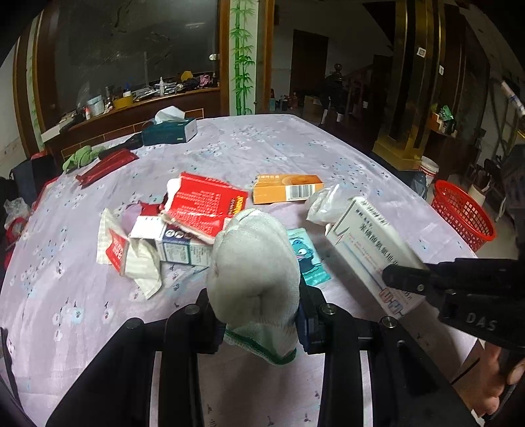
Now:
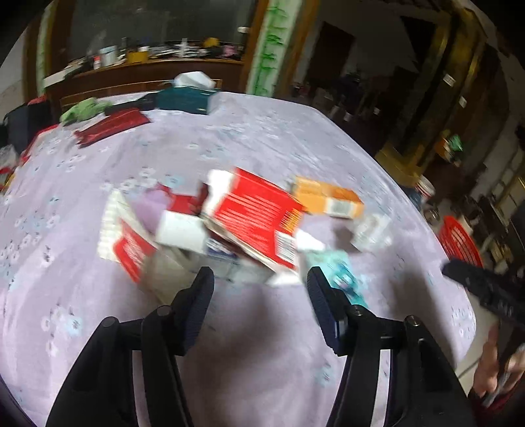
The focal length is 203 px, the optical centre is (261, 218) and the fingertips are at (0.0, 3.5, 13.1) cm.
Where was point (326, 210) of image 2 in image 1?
[287, 197]
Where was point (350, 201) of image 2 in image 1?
[310, 184]
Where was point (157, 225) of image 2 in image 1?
[133, 227]
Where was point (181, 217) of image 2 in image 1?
[148, 218]
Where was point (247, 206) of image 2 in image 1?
[195, 200]
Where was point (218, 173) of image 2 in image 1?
[172, 180]
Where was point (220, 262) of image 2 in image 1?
[177, 247]
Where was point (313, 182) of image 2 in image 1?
[274, 176]
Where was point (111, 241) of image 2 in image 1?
[105, 249]
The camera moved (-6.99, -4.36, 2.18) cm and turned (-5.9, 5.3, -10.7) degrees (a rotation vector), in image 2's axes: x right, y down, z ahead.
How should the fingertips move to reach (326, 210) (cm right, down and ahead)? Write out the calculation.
Match in image 1: (287, 197)
Lens distortion: small
Without the rotation = (287, 197) rotated by (5.9, -5.3, 10.7) degrees = (274, 179)
Disparity in x = 274 - 326 = -52 px
Pixels from centre = 274 - 261 = 13 px
Depth = (focal length * move right - pixels from centre * move ahead) / disparity = (203 * (-6.99) - 13 * 2.18) / (-52) = (-1418.97 - 28.34) / (-52) = -1447.31 / (-52) = 27.8 cm
Right of the camera: about 9.3 cm
Down from the camera: about -1.2 cm
From the fingertips = (right, down, depth) - fingertips = (9.3, -1.2, 27.8) - (0.0, 3.5, 13.1) = (9.3, -4.7, 14.7) cm
If I closed now, would that point be between the fingertips? no
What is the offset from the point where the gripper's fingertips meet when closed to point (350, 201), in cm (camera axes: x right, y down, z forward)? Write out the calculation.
Match in image 1: (310, 184)
Lens distortion: too large to triangulate
Depth by eye: about 26.4 cm
Right of the camera: about 12.5 cm
Down from the camera: about -2.4 cm
From the fingertips = (right, down, depth) - fingertips = (12.5, -2.4, 26.4) - (0.0, 3.5, 13.1) = (12.5, -5.9, 13.3) cm
If I closed now, would that point be between the fingertips? no
